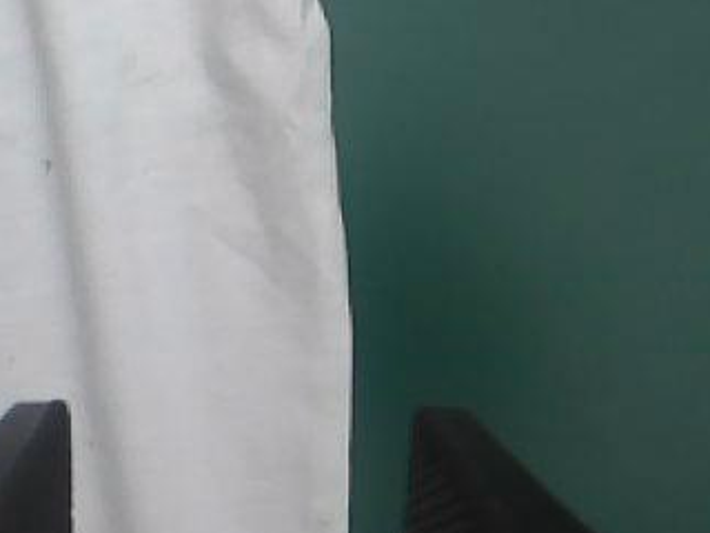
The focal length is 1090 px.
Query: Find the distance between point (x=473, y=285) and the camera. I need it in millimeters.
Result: Approximately 276 mm
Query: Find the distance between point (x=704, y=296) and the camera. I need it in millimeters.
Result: Approximately 273 mm
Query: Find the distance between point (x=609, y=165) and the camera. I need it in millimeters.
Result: Approximately 273 mm
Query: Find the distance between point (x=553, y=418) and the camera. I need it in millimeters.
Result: Approximately 276 mm
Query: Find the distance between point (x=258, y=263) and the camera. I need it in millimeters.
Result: Approximately 275 mm
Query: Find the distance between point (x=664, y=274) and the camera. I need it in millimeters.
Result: Approximately 273 mm
